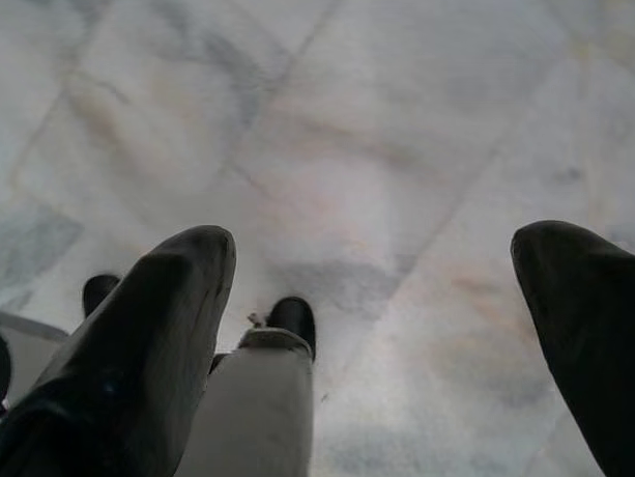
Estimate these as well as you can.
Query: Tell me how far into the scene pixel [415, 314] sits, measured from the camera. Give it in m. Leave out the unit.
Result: 0.639
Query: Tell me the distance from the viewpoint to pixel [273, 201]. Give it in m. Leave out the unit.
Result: 0.632
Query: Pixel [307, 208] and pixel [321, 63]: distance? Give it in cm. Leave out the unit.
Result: 22.1
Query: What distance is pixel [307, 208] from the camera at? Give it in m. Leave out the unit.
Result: 0.629
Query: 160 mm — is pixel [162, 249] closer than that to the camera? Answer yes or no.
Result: yes
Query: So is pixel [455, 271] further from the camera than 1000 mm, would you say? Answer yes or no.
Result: no
